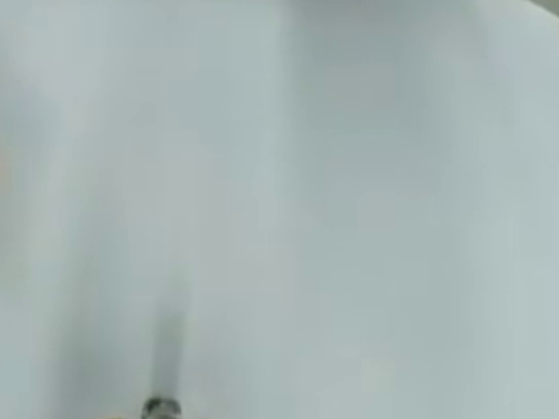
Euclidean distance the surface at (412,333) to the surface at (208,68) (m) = 0.183
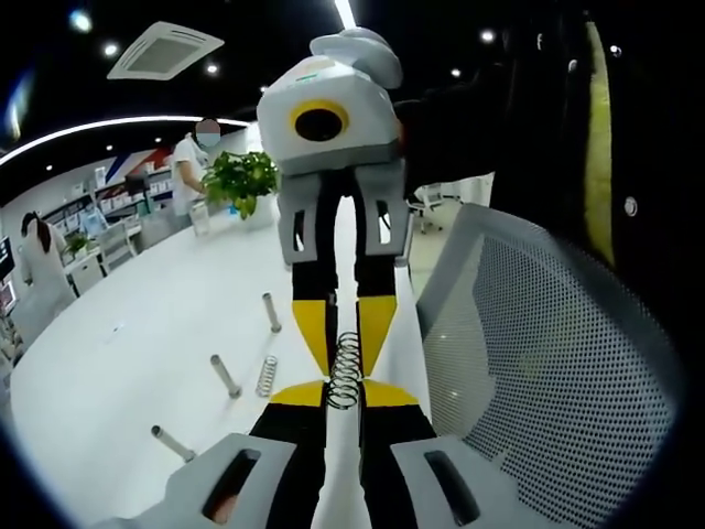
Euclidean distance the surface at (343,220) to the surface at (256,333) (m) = 0.601
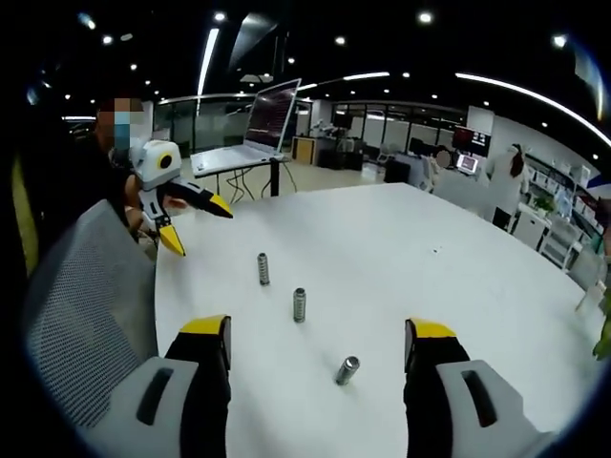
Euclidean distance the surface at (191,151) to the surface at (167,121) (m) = 1.285
